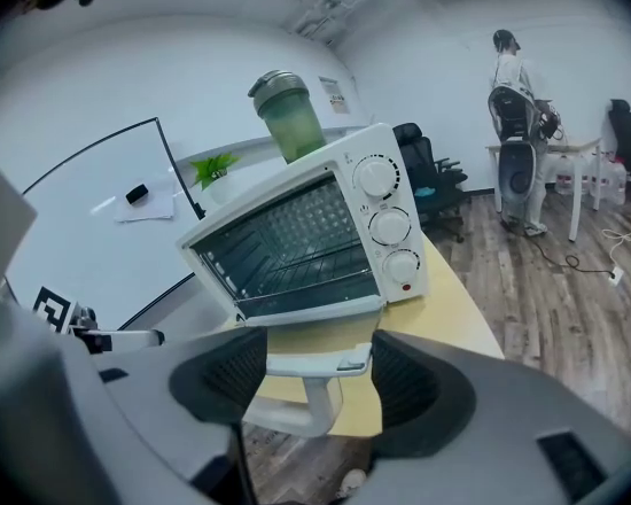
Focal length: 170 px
Taking depth into account, pixel x=421, y=271 and pixel x=337, y=235 are 297 millimetres apart.
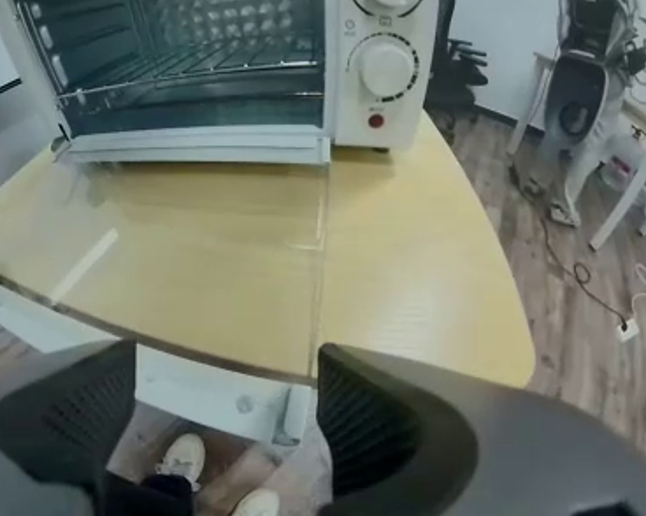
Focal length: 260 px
Taking depth into account, pixel x=355, y=58 and pixel x=11, y=262 are 352 millimetres apart.
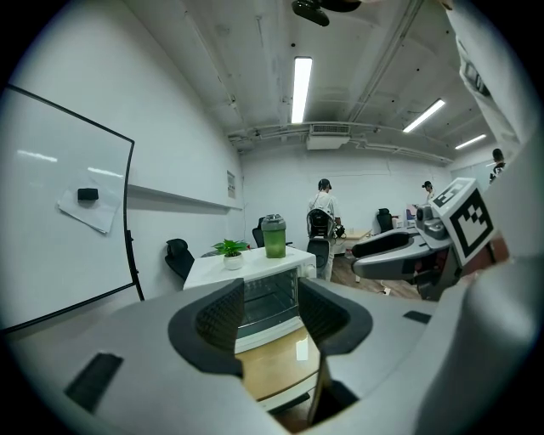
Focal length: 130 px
Taking depth into account, the oven at x=268, y=293 and pixel x=280, y=122 are 3113 millimetres apart.
